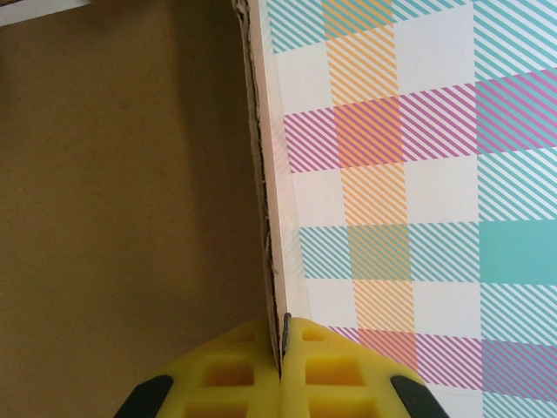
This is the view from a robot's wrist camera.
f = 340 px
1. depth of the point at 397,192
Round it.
About 48 cm from the camera.
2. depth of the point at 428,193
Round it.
About 46 cm from the camera.
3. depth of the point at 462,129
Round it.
About 43 cm from the camera.
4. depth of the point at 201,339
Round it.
About 12 cm from the camera.
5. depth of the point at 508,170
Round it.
About 42 cm from the camera.
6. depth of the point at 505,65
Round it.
About 39 cm from the camera.
